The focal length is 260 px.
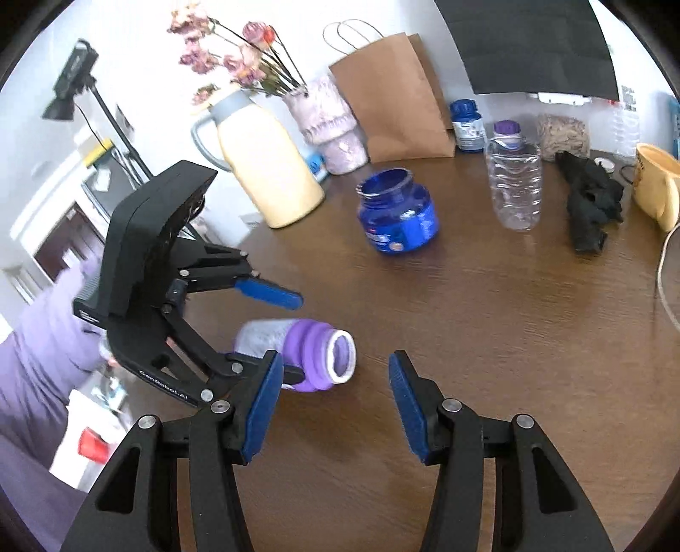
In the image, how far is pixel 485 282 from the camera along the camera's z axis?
22.0 cm

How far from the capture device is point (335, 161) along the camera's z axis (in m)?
0.570

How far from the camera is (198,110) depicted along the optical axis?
0.350m

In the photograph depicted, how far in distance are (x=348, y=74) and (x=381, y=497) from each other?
25.54 inches

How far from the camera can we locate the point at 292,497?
0.528 ft

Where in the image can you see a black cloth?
(591, 204)

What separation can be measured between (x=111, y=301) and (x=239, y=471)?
19.6 centimetres

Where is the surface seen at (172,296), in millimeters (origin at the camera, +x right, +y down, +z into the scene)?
(-110, 6, 150)

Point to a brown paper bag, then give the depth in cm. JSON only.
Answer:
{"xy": [400, 106], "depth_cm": 40.6}

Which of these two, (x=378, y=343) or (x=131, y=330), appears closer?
(x=131, y=330)

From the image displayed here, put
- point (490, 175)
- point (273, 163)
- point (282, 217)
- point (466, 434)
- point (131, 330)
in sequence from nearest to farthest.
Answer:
point (466, 434) < point (131, 330) < point (490, 175) < point (273, 163) < point (282, 217)

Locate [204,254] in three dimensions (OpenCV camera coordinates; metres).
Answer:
(-0.110, -0.027, 0.197)

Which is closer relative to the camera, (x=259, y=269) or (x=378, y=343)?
(x=378, y=343)

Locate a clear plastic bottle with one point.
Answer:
[514,178]

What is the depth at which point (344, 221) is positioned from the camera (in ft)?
1.364

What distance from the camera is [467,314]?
21.0 cm

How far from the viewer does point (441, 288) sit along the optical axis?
24.2 centimetres

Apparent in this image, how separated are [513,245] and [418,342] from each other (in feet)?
0.489

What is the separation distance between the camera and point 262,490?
0.173m

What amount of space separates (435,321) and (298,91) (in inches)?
20.42

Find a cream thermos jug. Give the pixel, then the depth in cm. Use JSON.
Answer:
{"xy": [268, 166], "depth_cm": 43.3}

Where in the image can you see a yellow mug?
(657, 187)
